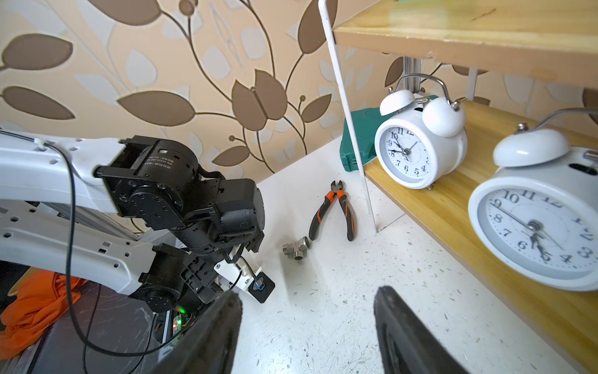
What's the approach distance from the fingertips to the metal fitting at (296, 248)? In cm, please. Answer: 26.3 cm
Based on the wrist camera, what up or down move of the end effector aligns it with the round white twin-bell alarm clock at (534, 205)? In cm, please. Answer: Up 1.0 cm
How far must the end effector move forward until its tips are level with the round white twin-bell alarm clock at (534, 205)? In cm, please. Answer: 6.1 cm
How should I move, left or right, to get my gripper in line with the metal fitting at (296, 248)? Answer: Left
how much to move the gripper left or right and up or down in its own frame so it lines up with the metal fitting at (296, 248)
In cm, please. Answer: Left 1.9 cm, down 21.3 cm
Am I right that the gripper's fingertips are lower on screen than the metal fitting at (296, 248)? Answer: Yes
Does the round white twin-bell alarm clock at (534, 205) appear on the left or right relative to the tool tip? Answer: Right
